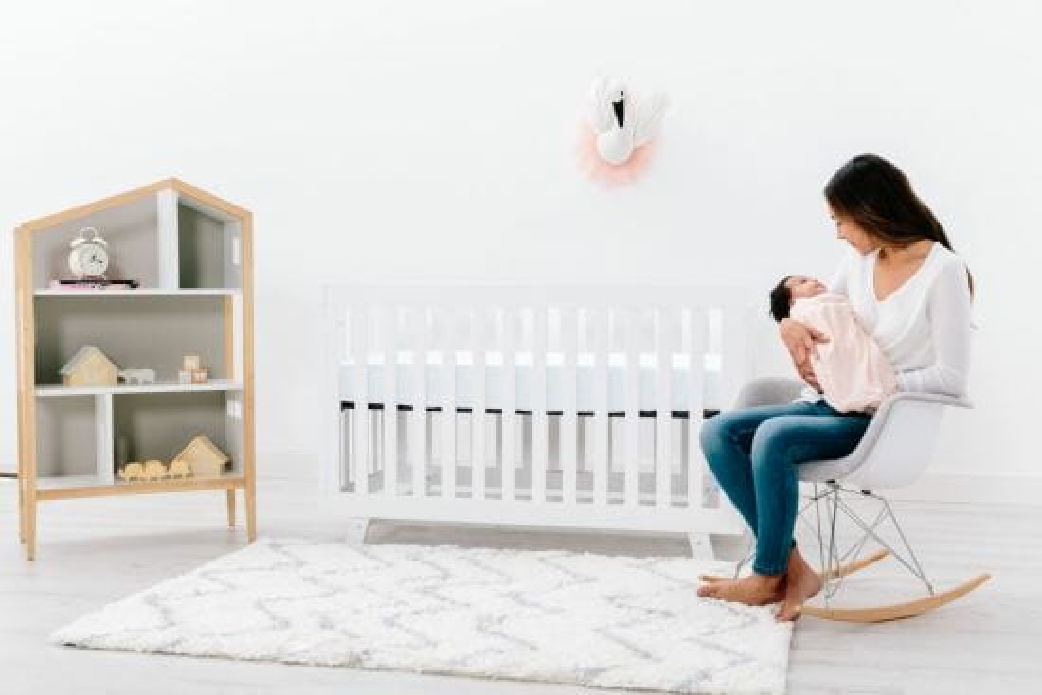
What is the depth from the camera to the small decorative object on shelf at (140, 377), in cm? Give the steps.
Edges: (119, 377), (157, 377)
Real size parallel to the image plane ≈ 9.6 cm
Apparent size = 157 - 119 = 38 px
Focal length ≈ 1130 px
Depth = focal length × real size / apparent size = 1130 × 9.6 / 38 = 285.5 cm
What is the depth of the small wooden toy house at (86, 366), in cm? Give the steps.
Edges: (60, 370), (119, 370)
Real size parallel to the image plane ≈ 14.8 cm
Apparent size = 119 - 60 = 59 px
Depth = focal length × real size / apparent size = 1130 × 14.8 / 59 = 283.5 cm
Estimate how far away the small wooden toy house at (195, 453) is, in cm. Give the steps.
Edges: (170, 463), (229, 462)
Real size parallel to the image plane ≈ 15.3 cm
Apparent size = √((229 - 170)² + (463 - 462)²) = 59 px
Depth = focal length × real size / apparent size = 1130 × 15.3 / 59 = 293.0 cm
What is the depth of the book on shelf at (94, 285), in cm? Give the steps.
Edges: (50, 284), (139, 285)
Real size parallel to the image plane ≈ 21.9 cm
Apparent size = √((139 - 50)² + (285 - 284)²) = 89 px
Depth = focal length × real size / apparent size = 1130 × 21.9 / 89 = 278.1 cm
